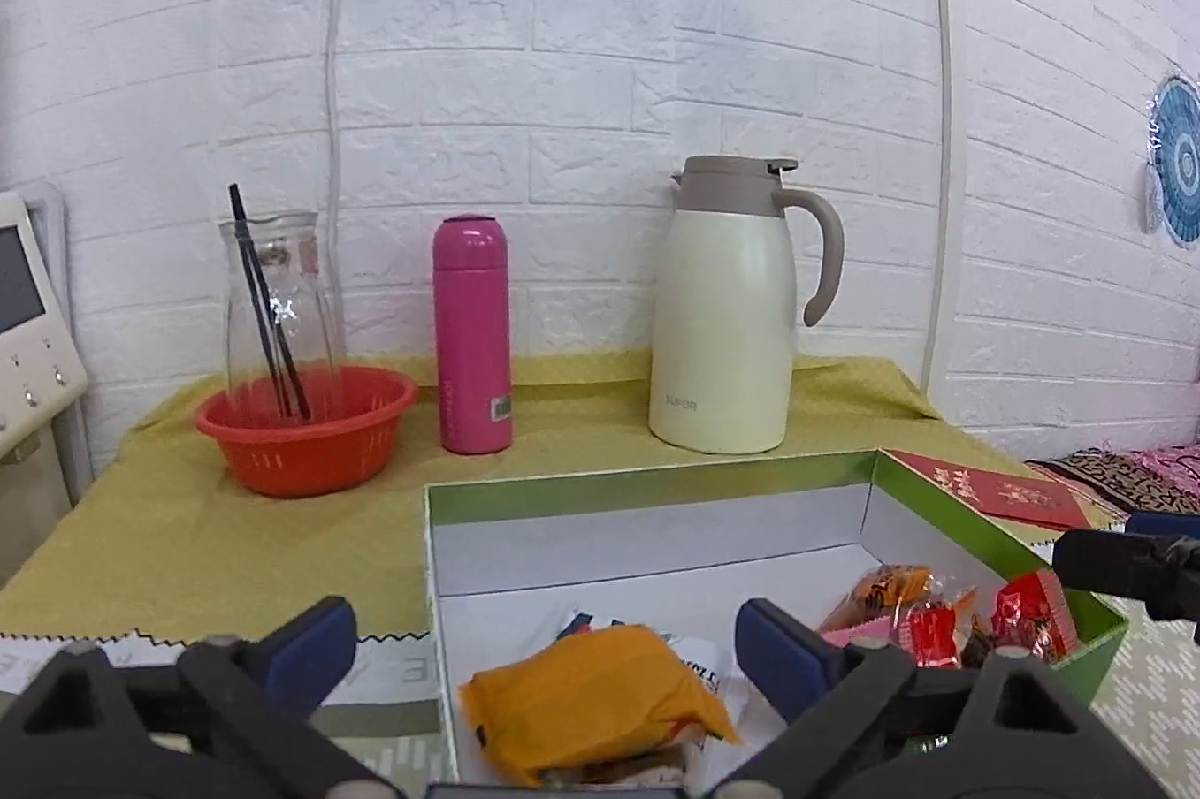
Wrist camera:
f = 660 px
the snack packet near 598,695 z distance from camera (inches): 8.1
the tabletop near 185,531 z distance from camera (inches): 16.0
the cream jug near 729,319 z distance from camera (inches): 21.0
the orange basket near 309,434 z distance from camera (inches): 16.8
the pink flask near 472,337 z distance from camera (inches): 20.8
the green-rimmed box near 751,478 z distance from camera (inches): 14.3
